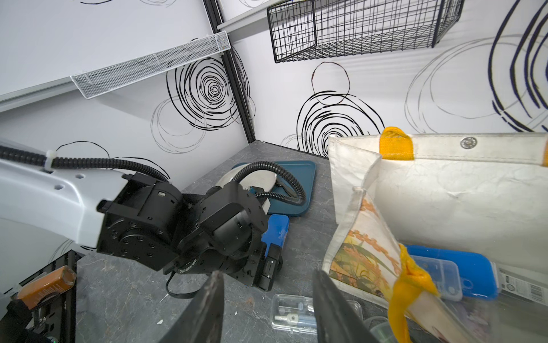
**Tell me how far it is between the spot at (x=493, y=70) and the spot at (x=120, y=148). I need it in millimetres.**
905

**distance camera the spot at (x=493, y=70)
I need it in millimetres.**
327

**For the log: distance between the spot at (x=376, y=23) and the spot at (x=348, y=223) in millimetres?**
383

